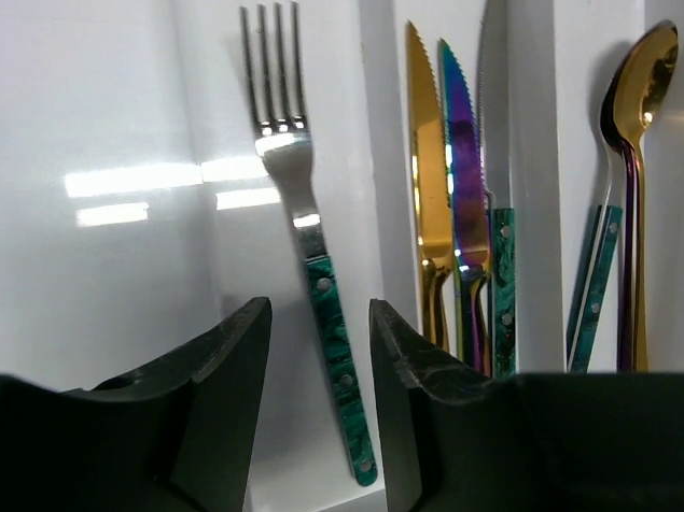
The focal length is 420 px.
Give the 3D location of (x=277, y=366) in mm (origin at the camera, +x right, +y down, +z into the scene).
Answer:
(-29, 50, 191)

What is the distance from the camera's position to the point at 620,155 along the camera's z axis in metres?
0.24

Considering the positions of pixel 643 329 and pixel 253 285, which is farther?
pixel 643 329

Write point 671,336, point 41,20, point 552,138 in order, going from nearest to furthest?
point 41,20
point 552,138
point 671,336

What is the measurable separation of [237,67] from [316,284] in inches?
3.82

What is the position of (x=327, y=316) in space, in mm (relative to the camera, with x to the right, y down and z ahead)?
(-6, 27, 189)

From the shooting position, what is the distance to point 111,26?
0.521 feet

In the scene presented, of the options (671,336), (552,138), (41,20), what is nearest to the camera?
(41,20)

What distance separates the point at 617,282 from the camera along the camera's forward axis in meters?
0.26

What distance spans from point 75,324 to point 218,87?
111mm

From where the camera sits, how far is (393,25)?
195mm

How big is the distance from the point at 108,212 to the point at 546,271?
0.657ft

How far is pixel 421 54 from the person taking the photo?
0.653ft

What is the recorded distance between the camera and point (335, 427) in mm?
204

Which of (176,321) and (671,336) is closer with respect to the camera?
(176,321)

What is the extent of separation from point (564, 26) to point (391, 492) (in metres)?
0.25

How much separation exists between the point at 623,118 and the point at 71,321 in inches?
11.31

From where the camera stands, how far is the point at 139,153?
0.544 ft

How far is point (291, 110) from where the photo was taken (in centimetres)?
18.2

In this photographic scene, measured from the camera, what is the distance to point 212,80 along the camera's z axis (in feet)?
0.56

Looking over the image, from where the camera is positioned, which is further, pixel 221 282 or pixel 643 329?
pixel 643 329

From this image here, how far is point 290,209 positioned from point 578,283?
17.5 cm

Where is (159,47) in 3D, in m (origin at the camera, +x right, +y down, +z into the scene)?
(-0.072, -0.082, 0.165)
